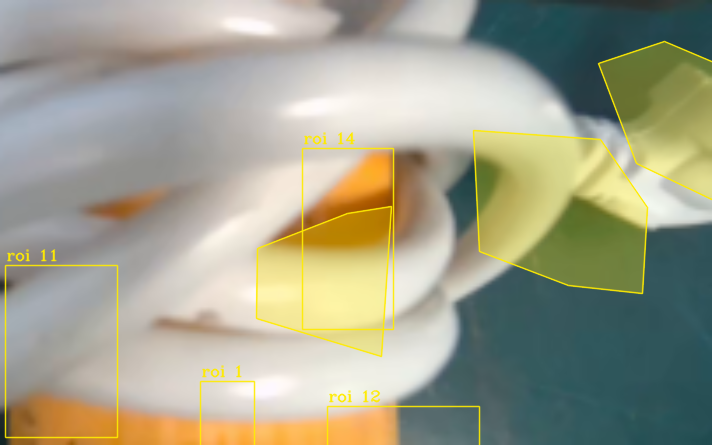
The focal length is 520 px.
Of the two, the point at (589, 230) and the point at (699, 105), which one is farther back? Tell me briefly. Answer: The point at (589, 230), I'd say.
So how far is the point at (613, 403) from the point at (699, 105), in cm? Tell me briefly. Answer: Around 6.2cm, point to point.
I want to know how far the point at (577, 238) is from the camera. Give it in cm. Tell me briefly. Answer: Roughly 14.5cm.
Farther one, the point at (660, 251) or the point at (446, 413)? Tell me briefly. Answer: I think the point at (660, 251).
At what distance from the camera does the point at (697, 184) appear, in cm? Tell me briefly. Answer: I'd estimate 13.2cm.
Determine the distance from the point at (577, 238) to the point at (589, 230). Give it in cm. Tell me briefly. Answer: Best guess: 0.4cm.
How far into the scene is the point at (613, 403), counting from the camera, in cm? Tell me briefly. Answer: The camera is 14.3cm from the point at (613, 403).
